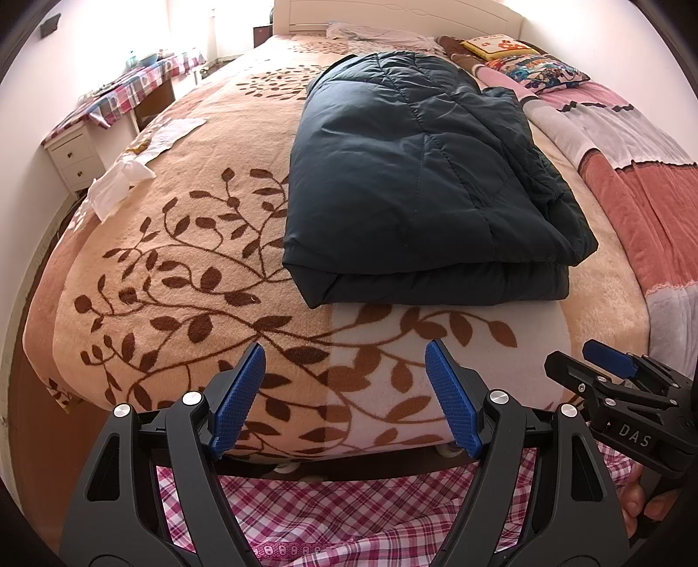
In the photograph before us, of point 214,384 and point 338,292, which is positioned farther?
point 338,292

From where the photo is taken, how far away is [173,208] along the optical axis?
0.825 ft

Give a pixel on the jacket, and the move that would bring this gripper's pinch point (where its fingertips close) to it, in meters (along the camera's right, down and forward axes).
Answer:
(419, 183), offset (0.044, -0.090, 0.014)

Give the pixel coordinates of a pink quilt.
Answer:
(633, 183)

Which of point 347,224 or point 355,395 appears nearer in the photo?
point 347,224

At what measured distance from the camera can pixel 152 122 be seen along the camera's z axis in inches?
16.56

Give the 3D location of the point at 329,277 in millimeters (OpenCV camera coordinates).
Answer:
(-10, -1, 165)

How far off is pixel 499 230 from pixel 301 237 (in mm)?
119

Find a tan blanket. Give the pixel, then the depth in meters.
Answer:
(183, 227), 0.237 meters

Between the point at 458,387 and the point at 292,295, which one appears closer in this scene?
the point at 458,387

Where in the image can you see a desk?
(70, 151)

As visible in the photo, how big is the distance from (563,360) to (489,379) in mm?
76

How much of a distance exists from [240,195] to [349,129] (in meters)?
0.156

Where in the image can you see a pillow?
(541, 70)

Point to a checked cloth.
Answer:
[131,90]

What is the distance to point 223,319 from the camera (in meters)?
0.189

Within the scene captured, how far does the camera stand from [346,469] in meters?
0.516

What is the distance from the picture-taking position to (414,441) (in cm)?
18.4

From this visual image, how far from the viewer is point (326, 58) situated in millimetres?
676

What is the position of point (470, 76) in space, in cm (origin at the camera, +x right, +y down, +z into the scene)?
(14.1, -22.7, 20.9)

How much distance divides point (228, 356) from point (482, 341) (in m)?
0.201

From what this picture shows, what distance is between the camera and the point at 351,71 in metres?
0.207

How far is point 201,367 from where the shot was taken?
6.78 inches
